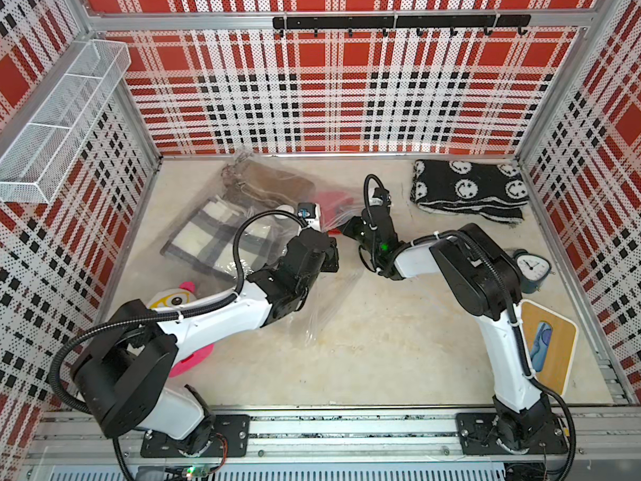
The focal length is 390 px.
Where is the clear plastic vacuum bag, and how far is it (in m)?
(258, 206), 1.054 m
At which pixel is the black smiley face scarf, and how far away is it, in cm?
(498, 190), 107.7 cm
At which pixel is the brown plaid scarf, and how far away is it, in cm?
(245, 179), 109.8 cm
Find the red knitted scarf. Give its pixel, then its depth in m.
(328, 203), 0.904 m
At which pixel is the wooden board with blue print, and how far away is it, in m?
(549, 338), 0.818 m
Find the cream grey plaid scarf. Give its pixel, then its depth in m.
(208, 238), 0.969 m
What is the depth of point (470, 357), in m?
0.847
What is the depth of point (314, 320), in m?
0.797
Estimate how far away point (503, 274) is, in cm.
59.3
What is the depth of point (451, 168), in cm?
111.8
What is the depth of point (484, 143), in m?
1.243
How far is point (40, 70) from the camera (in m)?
0.782
